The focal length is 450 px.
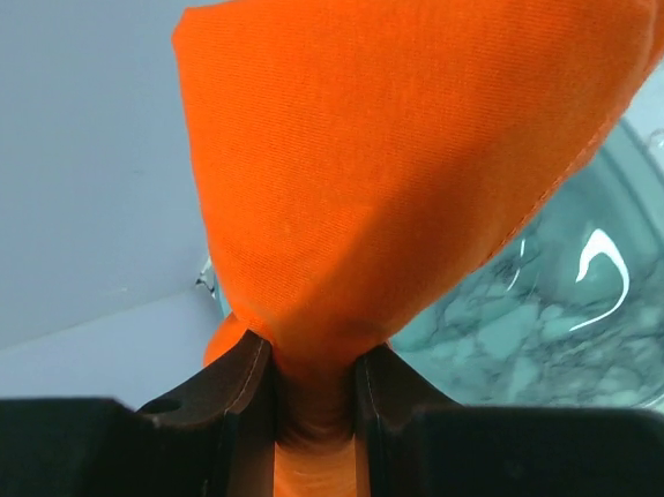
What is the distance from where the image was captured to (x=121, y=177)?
15.39 inches

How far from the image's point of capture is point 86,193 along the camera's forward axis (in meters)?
0.378

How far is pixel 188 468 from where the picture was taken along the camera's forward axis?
0.053 m

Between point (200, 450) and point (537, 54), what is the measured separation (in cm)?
8.0

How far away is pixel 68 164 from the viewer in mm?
345

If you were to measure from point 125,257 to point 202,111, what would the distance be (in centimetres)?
43.4

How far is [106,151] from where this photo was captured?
36.0cm

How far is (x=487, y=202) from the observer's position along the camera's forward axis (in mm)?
90

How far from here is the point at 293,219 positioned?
90 millimetres

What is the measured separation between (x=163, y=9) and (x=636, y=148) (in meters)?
0.318

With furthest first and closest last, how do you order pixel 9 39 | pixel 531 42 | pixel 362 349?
pixel 9 39 > pixel 362 349 > pixel 531 42

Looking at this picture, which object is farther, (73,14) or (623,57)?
(73,14)

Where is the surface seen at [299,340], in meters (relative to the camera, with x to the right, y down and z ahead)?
(-0.007, 0.020, 0.099)

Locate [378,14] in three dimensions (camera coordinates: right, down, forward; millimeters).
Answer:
(8, -39, 76)

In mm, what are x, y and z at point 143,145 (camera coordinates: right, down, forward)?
(-157, -86, 381)

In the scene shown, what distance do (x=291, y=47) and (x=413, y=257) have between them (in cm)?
4.6

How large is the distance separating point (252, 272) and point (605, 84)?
78mm

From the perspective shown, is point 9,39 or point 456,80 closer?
point 456,80

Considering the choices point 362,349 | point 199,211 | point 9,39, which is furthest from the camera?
point 199,211

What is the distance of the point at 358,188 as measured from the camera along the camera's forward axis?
3.35 inches

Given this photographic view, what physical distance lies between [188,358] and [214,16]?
1.697ft

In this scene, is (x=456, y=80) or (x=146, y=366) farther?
(x=146, y=366)

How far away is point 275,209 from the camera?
91 millimetres
